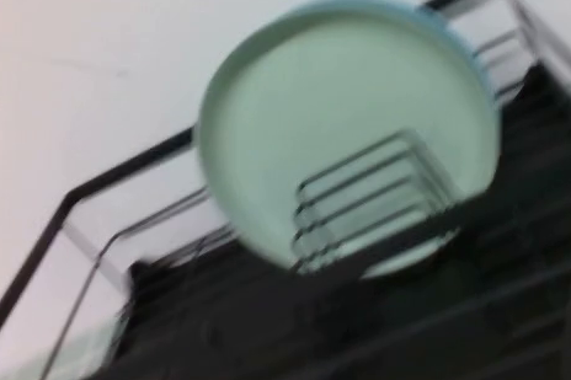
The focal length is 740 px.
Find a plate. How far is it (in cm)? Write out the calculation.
Position in the image: (340, 112)
Endpoints: (208, 185), (477, 60)
Span in the image = sqrt((477 - 208)^2 + (185 - 60)^2) = 297 px
Real span ≈ 19.2 cm
Distance = focal length * real span / span in the image = 740 * 19.2 / 297 = 47.8 cm
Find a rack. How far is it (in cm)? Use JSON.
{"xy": [304, 333], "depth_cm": 47.6}
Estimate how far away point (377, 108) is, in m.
0.484
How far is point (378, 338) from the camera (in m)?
0.435
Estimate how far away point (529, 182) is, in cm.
30.6
